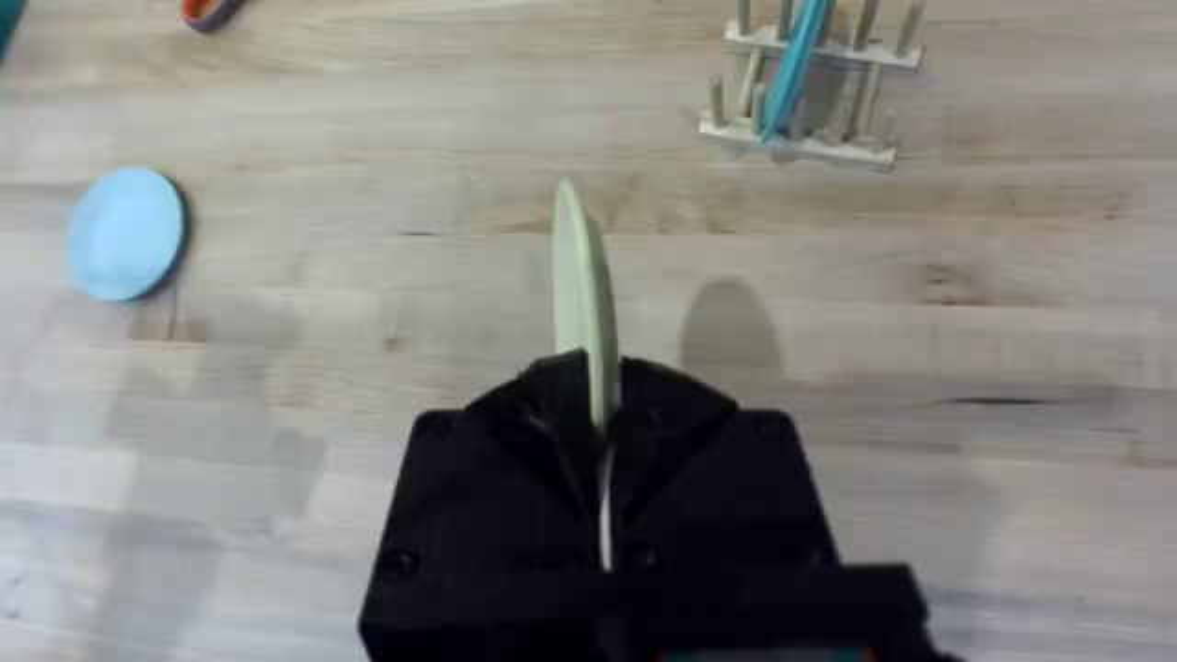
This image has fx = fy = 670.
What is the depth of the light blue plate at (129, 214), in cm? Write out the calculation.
Real span ≈ 11.5 cm
Edge pixels: (126, 170), (126, 300)
Span in pixels = 300 − 170 = 130 px
Distance from the camera = focal length × real span ÷ span in pixels = 670 × 11.5 ÷ 130 = 59.3 cm
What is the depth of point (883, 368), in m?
0.42
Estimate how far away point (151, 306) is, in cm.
55.4
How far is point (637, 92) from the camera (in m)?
0.49
